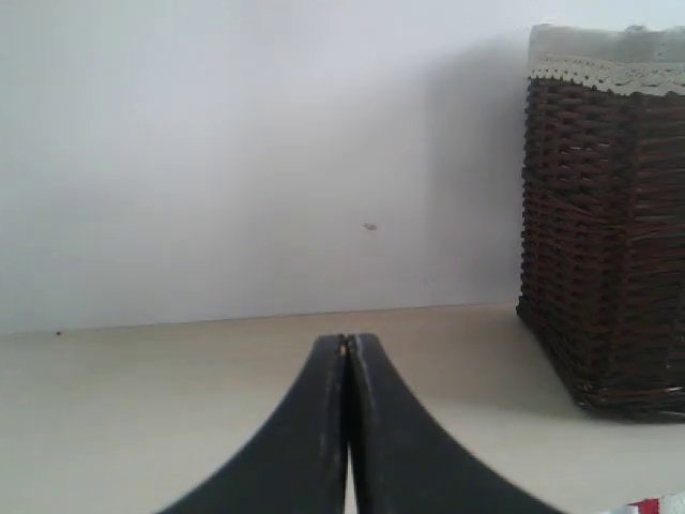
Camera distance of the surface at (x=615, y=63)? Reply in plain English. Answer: About 431mm from the camera.
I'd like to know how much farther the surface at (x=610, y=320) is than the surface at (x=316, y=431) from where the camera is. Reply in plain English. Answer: Depth difference is 414mm.
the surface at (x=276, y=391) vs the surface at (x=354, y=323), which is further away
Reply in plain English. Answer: It would be the surface at (x=354, y=323).
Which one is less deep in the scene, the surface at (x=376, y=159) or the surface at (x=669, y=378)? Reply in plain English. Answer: The surface at (x=669, y=378) is closest.
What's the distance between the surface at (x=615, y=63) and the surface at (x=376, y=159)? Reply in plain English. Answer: The distance is about 300mm.
